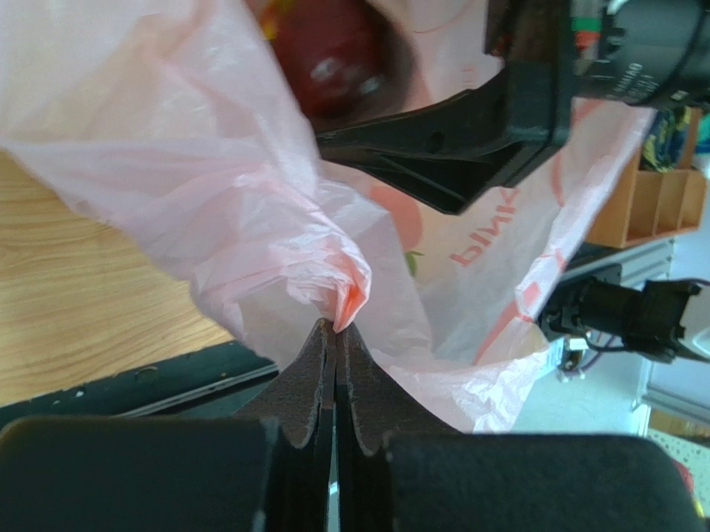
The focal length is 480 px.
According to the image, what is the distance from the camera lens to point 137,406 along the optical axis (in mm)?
296

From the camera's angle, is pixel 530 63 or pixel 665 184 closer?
pixel 530 63

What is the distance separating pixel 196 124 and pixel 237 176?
0.027 meters

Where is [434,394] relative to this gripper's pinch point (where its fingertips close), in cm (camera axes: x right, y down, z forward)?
(3.1, 2.0, 0.3)

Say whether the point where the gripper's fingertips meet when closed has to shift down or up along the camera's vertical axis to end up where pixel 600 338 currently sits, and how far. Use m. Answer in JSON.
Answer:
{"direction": "down", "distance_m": 0.081}

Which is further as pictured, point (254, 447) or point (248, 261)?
point (248, 261)

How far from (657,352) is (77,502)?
612mm

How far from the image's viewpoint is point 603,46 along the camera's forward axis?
0.527 feet

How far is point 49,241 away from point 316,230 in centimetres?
18.0

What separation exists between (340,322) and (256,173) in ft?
0.197

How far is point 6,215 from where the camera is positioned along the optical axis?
0.231 m

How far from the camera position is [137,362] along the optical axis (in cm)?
28.8

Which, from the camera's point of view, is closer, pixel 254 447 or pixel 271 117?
pixel 254 447

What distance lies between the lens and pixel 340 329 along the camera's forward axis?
13.3 centimetres

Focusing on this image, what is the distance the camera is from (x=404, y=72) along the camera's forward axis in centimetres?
23.7

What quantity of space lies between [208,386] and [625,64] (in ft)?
0.955

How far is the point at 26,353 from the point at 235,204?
0.180 meters

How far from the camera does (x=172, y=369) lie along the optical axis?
305mm

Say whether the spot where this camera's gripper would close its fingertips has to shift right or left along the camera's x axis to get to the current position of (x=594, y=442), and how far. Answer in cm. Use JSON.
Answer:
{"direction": "right", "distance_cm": 2.2}

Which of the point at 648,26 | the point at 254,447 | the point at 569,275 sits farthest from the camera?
the point at 569,275

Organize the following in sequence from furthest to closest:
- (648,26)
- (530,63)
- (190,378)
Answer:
(190,378)
(648,26)
(530,63)

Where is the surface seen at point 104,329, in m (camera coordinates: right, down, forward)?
(-0.146, 0.037, 0.272)

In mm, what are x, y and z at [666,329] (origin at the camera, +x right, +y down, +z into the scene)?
(329, 68, 514)

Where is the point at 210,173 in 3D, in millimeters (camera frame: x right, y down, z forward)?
(-49, -31, 162)

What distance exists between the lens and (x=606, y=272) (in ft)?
2.155

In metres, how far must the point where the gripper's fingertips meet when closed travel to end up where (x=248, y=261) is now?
0.035

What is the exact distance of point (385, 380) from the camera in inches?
3.80
